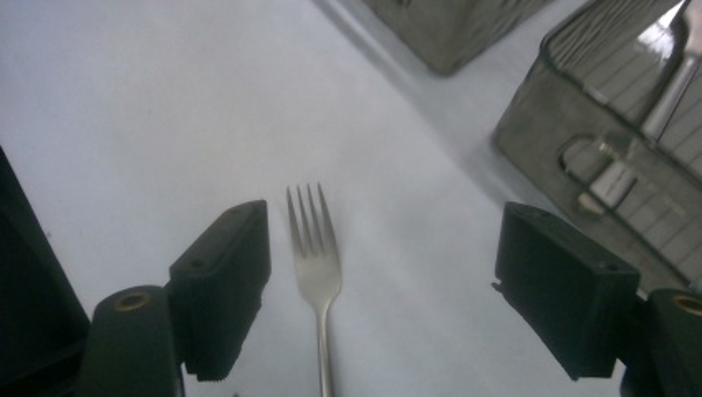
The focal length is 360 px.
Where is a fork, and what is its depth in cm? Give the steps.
Location: (315, 248)
Edge pixels: (300, 293), (339, 287)
Size in pixels = sqrt((339 - 300)^2 + (293 - 287)^2) = 39 px
Real size ≈ 2.1 cm
Depth = focal length * real size / size in pixels = 360 * 2.1 / 39 = 19.4 cm
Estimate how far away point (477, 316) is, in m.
0.183
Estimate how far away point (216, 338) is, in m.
0.069
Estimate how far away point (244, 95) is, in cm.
22.9
